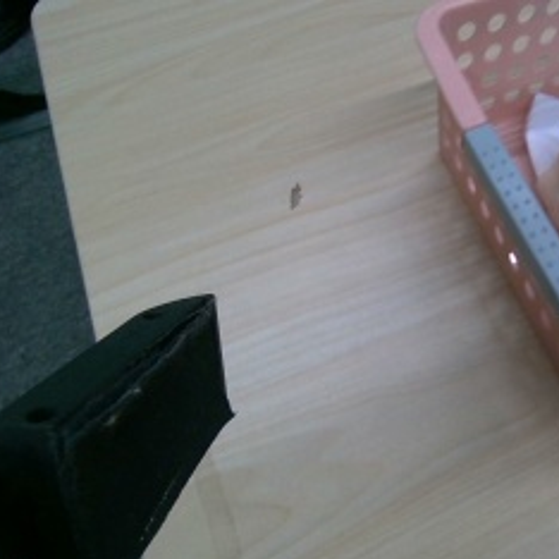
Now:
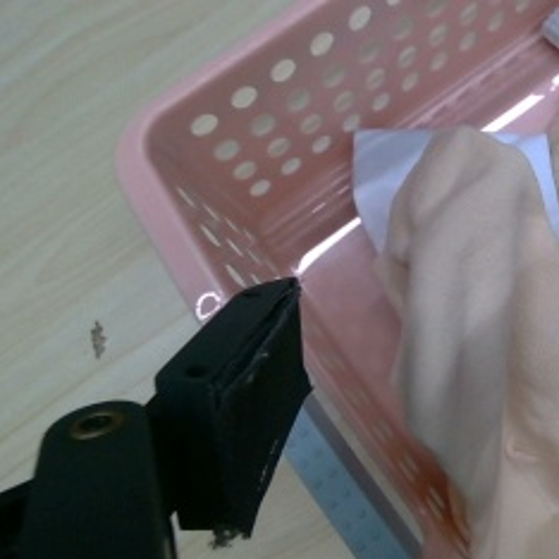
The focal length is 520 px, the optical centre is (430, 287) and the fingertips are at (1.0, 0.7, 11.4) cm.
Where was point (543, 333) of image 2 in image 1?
out of view
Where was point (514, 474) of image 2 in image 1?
out of view
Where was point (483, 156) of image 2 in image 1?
out of view
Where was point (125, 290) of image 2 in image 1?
[325, 167]
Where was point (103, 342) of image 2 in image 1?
[299, 199]
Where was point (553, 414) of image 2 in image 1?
out of view
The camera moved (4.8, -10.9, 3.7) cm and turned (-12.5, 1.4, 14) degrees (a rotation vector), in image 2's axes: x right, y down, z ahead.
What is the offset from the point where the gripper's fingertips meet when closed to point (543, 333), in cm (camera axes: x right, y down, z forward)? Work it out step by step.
Same point in image 1: out of view, so can't triangulate
Estimated depth ≈ 15.8 cm
Right of the camera = (x − centre x) × depth / focal length = (543 − 430) × 15.8 / 520 = 3.4 cm
Down from the camera = (y − centre y) × depth / focal length = (333 − 287) × 15.8 / 520 = 1.4 cm
From the fingertips = (right, down, depth) − fingertips = (3.4, 1.4, 15.8) − (1.0, 0.7, 11.4) = (2.4, 0.7, 4.4) cm
Between the fingers? no
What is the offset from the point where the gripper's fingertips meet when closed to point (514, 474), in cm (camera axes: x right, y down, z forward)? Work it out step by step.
Same point in image 1: out of view, so can't triangulate
Estimated depth ≈ 17.5 cm
Right of the camera = (x − centre x) × depth / focal length = (514 − 430) × 17.5 / 520 = 2.8 cm
Down from the camera = (y − centre y) × depth / focal length = (474 − 287) × 17.5 / 520 = 6.3 cm
From the fingertips = (right, down, depth) − fingertips = (2.8, 6.3, 17.5) − (1.0, 0.7, 11.4) = (1.8, 5.6, 6.1) cm
Between the fingers? no
